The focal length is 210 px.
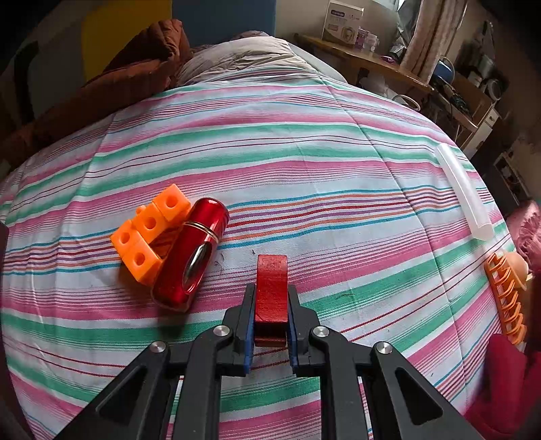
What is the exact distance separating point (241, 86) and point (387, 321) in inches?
13.05

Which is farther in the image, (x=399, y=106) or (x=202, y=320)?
(x=399, y=106)

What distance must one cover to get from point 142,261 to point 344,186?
0.164 meters

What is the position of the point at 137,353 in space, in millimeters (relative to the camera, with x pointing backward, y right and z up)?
(-93, -81, -72)

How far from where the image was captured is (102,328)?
95 mm

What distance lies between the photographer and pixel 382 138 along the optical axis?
0.218 meters

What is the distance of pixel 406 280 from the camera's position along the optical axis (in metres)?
0.132

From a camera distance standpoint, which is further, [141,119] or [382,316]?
[141,119]

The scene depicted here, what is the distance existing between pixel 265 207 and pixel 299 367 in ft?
0.365

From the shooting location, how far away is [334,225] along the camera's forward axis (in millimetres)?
149

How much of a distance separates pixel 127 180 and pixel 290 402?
212 millimetres

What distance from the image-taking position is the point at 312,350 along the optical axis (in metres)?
0.070

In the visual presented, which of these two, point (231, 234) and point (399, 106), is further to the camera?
point (399, 106)

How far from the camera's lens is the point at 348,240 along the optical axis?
144 millimetres

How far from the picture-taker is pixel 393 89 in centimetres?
62.3

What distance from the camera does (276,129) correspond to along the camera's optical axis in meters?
0.197

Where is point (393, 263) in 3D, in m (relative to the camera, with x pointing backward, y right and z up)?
(-0.138, 0.095, -0.020)

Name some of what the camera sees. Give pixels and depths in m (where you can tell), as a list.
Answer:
- translucent stick (463,193)
- red capsule-shaped case (189,257): 0.107 m
- orange rack (507,294)
